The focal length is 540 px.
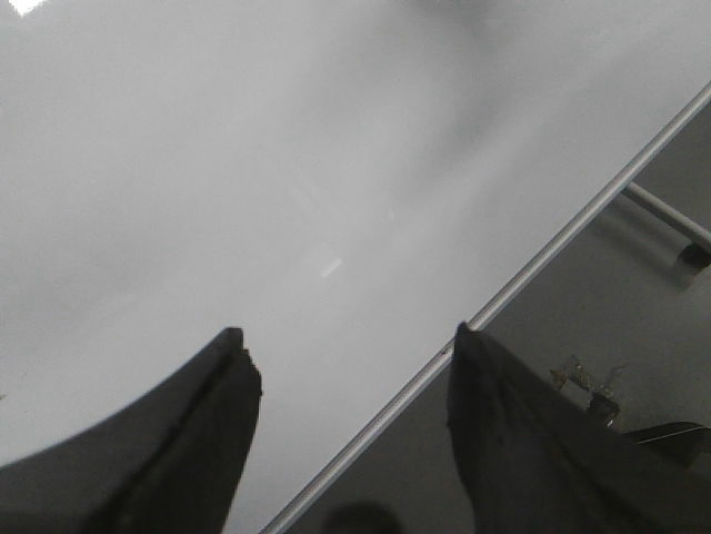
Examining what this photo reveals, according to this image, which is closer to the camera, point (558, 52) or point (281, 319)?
point (281, 319)

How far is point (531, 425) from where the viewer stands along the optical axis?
86 mm

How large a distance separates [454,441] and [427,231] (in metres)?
0.291

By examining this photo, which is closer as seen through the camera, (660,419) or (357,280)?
(357,280)

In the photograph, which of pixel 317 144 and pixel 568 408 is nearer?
pixel 568 408

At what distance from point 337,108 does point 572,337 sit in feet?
3.182

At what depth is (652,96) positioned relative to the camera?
0.488 meters

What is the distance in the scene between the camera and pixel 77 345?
302 mm

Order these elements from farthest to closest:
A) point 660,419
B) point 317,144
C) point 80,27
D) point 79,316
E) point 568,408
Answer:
point 660,419 > point 317,144 > point 79,316 > point 80,27 > point 568,408

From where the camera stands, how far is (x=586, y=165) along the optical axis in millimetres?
473

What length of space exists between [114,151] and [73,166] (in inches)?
0.81

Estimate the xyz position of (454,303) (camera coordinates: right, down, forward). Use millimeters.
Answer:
(80, 50, 444)

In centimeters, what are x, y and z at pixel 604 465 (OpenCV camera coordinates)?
(3.3, 3.0, 7.4)

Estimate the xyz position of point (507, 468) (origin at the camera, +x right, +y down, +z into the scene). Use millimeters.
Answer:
(25, 38, 91)

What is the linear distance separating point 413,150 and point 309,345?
154 millimetres

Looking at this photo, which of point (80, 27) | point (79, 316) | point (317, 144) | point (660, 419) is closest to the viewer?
point (80, 27)

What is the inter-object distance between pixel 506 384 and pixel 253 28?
260 mm

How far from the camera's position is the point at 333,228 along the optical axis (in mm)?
365

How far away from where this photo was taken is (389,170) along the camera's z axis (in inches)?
14.69

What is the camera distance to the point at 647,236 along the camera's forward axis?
1222mm

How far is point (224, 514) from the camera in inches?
4.02

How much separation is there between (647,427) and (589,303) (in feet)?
0.857

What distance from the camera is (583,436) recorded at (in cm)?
8.1
